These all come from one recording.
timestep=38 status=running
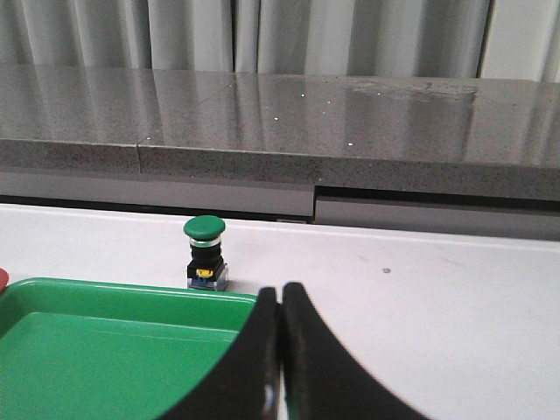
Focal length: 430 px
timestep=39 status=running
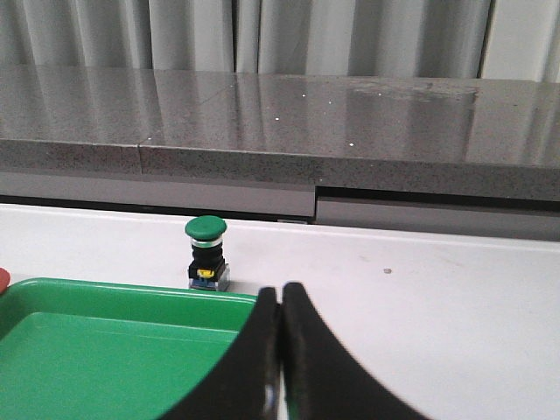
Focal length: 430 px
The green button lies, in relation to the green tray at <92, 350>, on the right side of it in the image.
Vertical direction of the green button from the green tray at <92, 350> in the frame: up
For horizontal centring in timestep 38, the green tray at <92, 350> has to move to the right.
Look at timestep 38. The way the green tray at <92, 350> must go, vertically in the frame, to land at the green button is up.
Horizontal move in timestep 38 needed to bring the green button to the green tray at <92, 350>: left.
